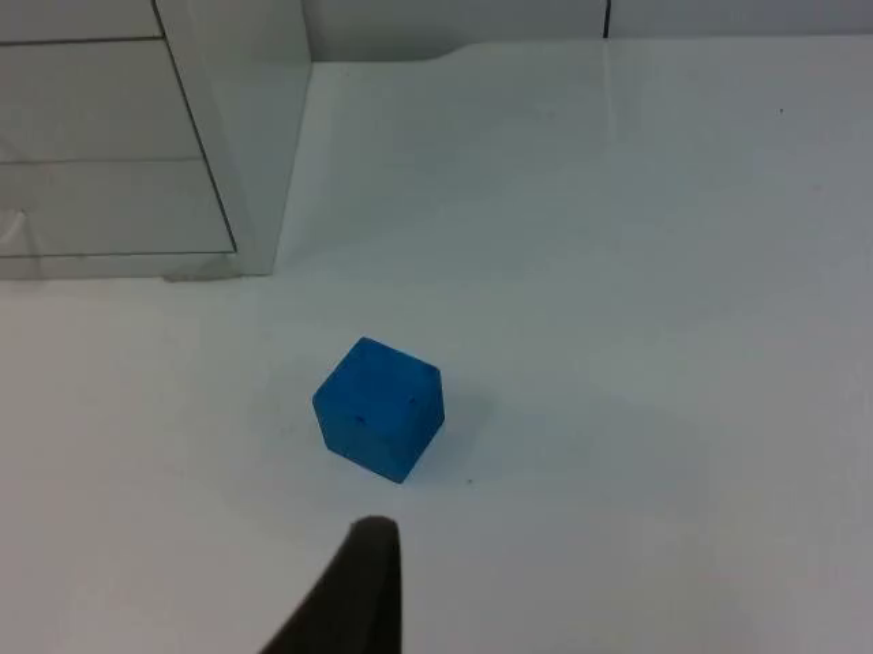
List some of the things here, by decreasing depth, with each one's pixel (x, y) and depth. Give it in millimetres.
1. white drawer cabinet: [101, 101]; 455 mm
2. blue cube: [381, 408]; 419 mm

